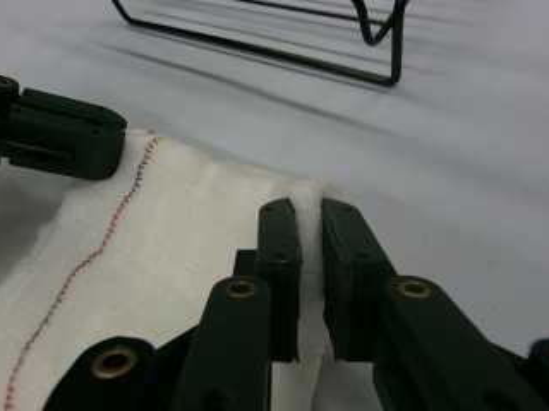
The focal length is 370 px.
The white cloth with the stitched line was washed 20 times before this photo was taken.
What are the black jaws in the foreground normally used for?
Gripping and picking up objects
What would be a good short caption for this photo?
Robot gripper pinching a white cloth
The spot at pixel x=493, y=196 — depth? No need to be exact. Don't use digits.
one hundred thirty-two millimetres
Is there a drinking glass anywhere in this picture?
No, there isn't.
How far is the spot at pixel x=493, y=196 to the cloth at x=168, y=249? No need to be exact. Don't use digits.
one hundred thirteen millimetres
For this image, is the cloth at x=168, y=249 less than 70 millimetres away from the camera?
no
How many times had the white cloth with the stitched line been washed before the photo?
20 times
